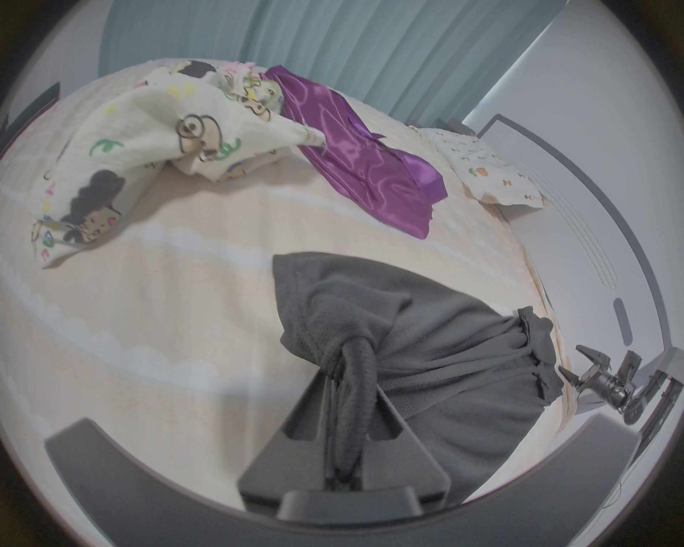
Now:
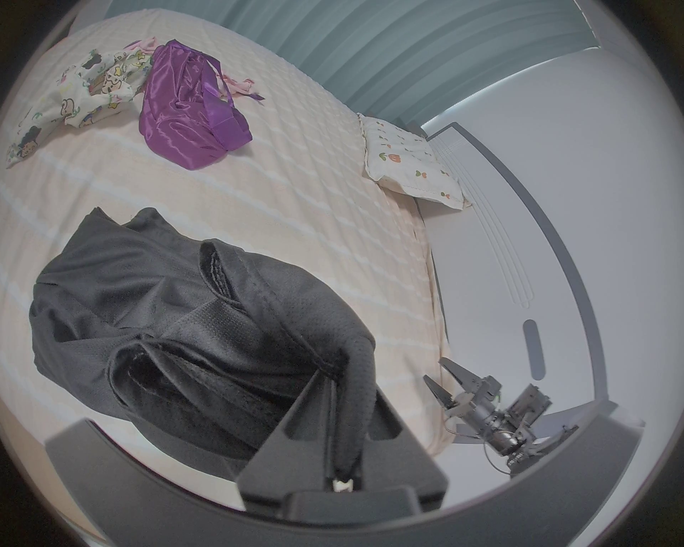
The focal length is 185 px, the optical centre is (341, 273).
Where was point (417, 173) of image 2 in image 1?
[504, 182]
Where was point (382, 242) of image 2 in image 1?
[508, 259]
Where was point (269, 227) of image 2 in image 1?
[482, 280]
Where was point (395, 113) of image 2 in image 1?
[434, 115]
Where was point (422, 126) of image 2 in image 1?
[463, 122]
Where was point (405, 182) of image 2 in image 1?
[498, 193]
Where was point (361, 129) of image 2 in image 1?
[432, 144]
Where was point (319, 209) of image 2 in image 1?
[483, 247]
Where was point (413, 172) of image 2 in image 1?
[501, 182]
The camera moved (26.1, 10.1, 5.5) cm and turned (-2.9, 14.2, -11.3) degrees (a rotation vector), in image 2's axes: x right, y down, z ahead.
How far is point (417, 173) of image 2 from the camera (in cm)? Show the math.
Same point in image 1: (504, 182)
Lens distortion: too large to triangulate
Depth ≈ 58.6 cm
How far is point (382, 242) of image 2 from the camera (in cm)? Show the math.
Same point in image 1: (508, 259)
Lens distortion: too large to triangulate
Depth ≈ 47.2 cm
